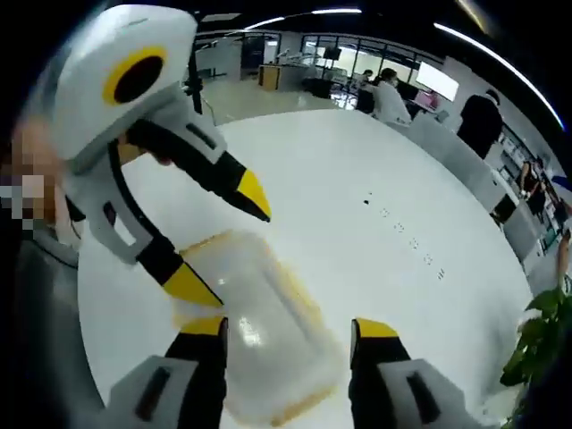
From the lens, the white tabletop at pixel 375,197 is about 358 millimeters away.
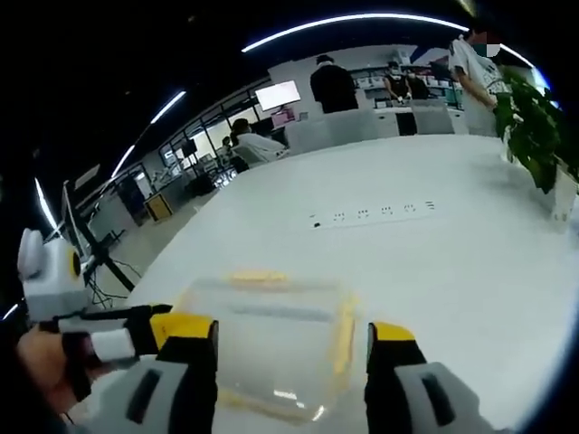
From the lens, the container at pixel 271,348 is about 180 millimeters away.
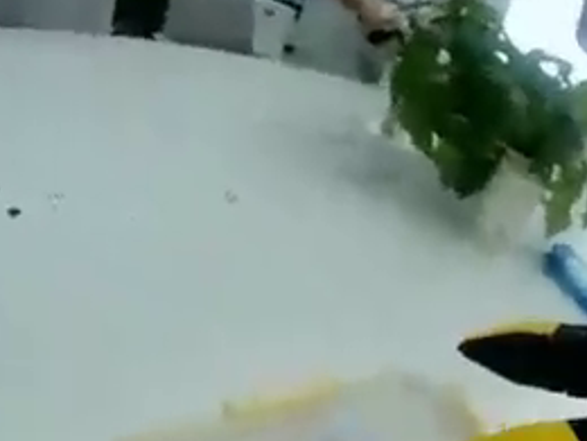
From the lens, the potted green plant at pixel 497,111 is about 533 millimeters away.
